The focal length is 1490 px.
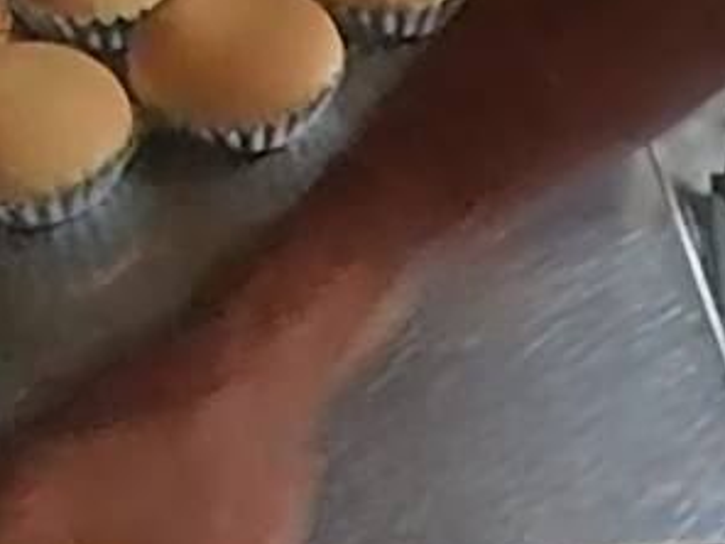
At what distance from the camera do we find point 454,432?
1.856 ft

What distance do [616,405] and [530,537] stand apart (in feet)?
0.23

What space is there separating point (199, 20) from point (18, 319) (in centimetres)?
15.5

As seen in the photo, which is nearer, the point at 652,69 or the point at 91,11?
the point at 652,69

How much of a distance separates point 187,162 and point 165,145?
0.01 metres

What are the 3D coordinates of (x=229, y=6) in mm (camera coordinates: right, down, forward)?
(-60, -119, 665)

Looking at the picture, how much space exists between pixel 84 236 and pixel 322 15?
0.15 m

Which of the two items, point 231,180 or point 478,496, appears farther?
point 231,180

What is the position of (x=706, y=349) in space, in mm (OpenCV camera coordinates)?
(137, 30, 594)

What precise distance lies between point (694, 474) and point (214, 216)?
24.7 centimetres

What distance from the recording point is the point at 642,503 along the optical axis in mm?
546

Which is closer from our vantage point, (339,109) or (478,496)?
(478,496)

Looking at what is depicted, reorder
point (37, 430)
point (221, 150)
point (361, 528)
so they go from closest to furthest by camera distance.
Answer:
point (37, 430) → point (361, 528) → point (221, 150)

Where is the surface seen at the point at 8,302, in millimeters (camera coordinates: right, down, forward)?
(-156, 13, 661)

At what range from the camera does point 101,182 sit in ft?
2.09

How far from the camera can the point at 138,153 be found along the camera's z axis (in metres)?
0.64

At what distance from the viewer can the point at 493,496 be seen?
0.55 m

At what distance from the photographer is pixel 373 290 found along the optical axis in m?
0.40

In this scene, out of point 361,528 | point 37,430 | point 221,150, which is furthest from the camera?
point 221,150

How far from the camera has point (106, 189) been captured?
64.1cm

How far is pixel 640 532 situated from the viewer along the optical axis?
1.770ft

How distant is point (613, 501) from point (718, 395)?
2.62 inches

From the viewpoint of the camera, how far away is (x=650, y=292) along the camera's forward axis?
2.014ft
